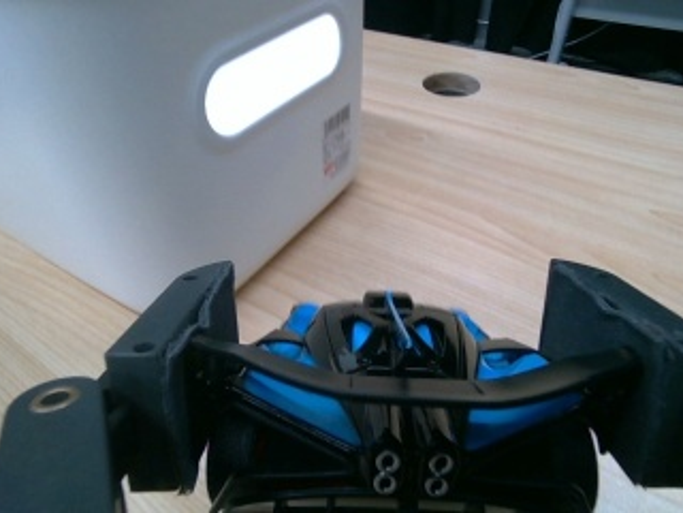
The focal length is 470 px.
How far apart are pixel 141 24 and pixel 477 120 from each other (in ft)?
0.906

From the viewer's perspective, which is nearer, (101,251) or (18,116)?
(18,116)

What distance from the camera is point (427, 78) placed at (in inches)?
16.16

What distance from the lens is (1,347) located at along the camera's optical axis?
220mm

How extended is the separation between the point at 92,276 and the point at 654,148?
35.6 centimetres

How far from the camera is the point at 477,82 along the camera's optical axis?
402 mm

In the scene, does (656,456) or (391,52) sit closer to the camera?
(656,456)

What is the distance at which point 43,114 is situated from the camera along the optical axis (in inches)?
5.67

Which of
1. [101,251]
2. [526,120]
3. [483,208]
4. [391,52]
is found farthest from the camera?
[391,52]

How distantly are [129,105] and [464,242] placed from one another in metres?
0.180

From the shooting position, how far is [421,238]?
0.854ft

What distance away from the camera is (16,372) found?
0.209 m

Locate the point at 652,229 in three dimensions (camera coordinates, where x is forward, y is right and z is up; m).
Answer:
(0.257, 0.175, 0.015)

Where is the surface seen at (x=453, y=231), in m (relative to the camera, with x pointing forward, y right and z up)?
(0.263, 0.064, 0.014)

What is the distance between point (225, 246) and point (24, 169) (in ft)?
0.264

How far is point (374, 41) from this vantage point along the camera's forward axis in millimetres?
476

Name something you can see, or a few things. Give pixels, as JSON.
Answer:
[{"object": "blue toy car", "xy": [400, 375]}]

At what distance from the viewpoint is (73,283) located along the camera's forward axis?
24.8cm
